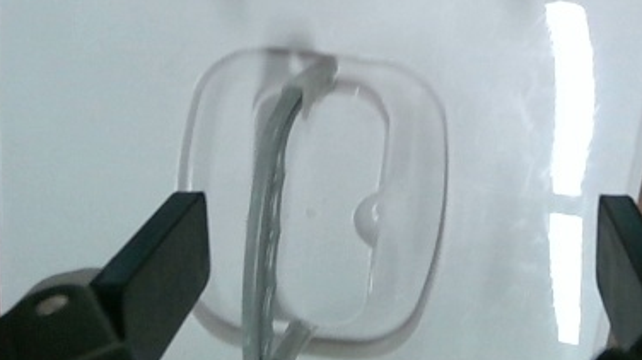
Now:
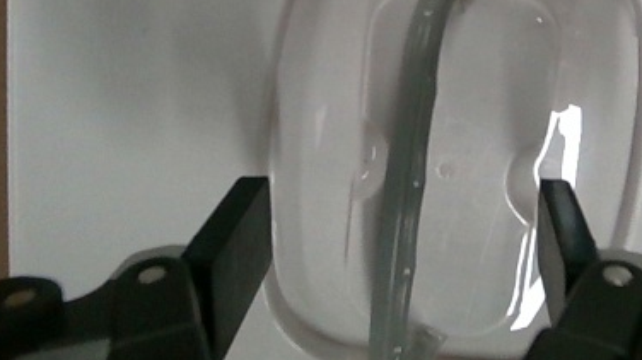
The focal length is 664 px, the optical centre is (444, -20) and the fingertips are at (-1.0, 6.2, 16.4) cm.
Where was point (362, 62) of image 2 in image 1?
[250, 138]
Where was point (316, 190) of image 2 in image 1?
[220, 223]
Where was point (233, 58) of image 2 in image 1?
[156, 136]
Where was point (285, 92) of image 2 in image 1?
[195, 159]
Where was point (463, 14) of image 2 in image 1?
[318, 108]
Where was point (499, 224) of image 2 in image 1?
[349, 248]
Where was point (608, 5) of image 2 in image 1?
[420, 103]
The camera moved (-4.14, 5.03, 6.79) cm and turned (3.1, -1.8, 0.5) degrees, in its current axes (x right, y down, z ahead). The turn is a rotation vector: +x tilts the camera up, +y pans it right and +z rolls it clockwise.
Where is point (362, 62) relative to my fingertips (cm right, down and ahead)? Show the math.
Match in image 1: (250, 138)
Lens distortion: small
With the camera's turn undone = (250, 138) rotated by (-3.1, 1.8, -0.5) degrees = (271, 177)
Shift in y = 177 - 62 = 115 px
Pixels from centre = 177 - (-20) = 197 px
Depth = (focal length * move down - pixels from centre * move ahead) / shift = (664 * 5.03 - 197 * 6.79) / 115 = (3339.92 - 1337.63) / 115 = 2002.29 / 115 = 17.4 cm
Right of the camera = (x - centre x) * depth / focal length = (362 - 444) * 17.4 / 664 = -2.1 cm
Down from the camera = (y - centre y) * depth / focal length = (62 - (-20)) * 17.4 / 664 = 2.1 cm
Offset = (right, down, depth) - fingertips = (-2.1, 2.1, 17.4) - (-1.0, 6.2, 16.4) = (-1.1, -4.1, 1.0) cm
If I closed now, would that point be between the fingertips? no
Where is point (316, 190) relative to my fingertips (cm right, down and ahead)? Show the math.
Match in image 1: (220, 223)
Lens distortion: small
With the camera's turn undone = (220, 223) rotated by (-3.1, 1.8, -0.5) degrees = (241, 264)
Shift in x = 241 - 316 = -75 px
Pixels from centre = 241 - 444 = -203 px
Depth = (focal length * move right - pixels from centre * move ahead) / shift = (664 * (-4.14) - (-203) * 6.79) / (-75) = (-2748.96 - (-1378.37)) / (-75) = -1370.59 / (-75) = 18.3 cm
Right of the camera = (x - centre x) * depth / focal length = (316 - 444) * 18.3 / 664 = -3.5 cm
Down from the camera = (y - centre y) * depth / focal length = (190 - (-20)) * 18.3 / 664 = 5.8 cm
Offset = (right, down, depth) - fingertips = (-3.5, 5.8, 18.3) - (-1.0, 6.2, 16.4) = (-2.5, -0.4, 1.9) cm
If I closed now, would that point be between the fingertips? no
